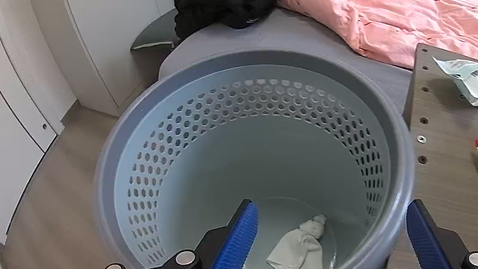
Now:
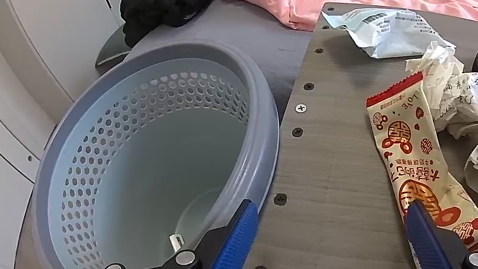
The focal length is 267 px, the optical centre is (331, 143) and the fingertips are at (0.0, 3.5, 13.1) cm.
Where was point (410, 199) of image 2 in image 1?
out of view
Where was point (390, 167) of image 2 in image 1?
out of view
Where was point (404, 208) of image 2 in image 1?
out of view
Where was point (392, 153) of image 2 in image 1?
out of view
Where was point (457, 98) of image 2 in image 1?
out of view
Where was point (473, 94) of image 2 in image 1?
out of view
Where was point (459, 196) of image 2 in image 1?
out of view
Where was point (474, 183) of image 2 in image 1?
out of view
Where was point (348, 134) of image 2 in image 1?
[460, 166]
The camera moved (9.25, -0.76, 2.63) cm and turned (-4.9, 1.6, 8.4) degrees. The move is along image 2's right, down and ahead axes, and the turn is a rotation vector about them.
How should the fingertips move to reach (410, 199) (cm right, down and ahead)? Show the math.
In image 1: out of view, so can't triangulate
Depth ≈ 14.2 cm
Right of the camera ≈ 4.4 cm
Down from the camera ≈ 3.1 cm
Offset = (right, down, depth) - fingertips = (4.4, 3.1, 14.2) - (0.0, 3.5, 13.1) = (4.4, -0.4, 1.1) cm
Between the fingers? maybe
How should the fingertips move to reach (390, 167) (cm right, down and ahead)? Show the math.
In image 1: out of view, so can't triangulate
Depth ≈ 15.9 cm
Right of the camera = (x - centre x) * depth / focal length = (390 - 331) * 15.9 / 267 = 3.5 cm
Down from the camera = (y - centre y) * depth / focal length = (167 - 143) * 15.9 / 267 = 1.4 cm
Offset = (right, down, depth) - fingertips = (3.5, 1.4, 15.9) - (0.0, 3.5, 13.1) = (3.5, -2.1, 2.8) cm
Between the fingers? no
